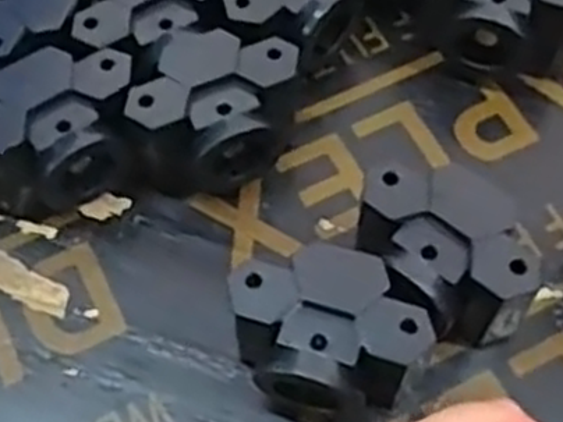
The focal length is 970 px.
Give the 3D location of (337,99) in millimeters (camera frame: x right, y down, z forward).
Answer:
(21, -41, 353)

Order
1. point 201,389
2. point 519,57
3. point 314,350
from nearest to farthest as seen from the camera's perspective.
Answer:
point 314,350, point 201,389, point 519,57

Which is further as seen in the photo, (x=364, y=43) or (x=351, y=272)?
(x=364, y=43)

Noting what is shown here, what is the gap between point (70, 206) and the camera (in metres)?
0.320

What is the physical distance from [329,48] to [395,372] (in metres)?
0.125

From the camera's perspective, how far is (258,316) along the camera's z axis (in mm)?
273

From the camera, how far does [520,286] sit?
275mm

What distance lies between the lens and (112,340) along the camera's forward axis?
311 millimetres

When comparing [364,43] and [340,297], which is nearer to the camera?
[340,297]

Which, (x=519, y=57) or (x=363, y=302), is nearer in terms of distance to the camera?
(x=363, y=302)

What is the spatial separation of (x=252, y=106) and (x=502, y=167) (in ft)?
0.308

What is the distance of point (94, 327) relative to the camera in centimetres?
31.3

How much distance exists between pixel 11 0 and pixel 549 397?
0.218m

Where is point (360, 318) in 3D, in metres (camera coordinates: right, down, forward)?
(0.022, 0.030, 0.272)

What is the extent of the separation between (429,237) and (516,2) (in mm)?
96

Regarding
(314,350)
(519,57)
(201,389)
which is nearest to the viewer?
(314,350)

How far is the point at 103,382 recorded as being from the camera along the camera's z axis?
304 millimetres

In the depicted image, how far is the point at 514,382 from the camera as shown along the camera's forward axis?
1.000ft

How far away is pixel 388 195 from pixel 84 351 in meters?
0.109

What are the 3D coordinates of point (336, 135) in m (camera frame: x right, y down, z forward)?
(0.020, -0.027, 0.345)

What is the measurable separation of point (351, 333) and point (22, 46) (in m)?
0.143

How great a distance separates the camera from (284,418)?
0.981ft

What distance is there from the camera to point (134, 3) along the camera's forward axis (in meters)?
0.323
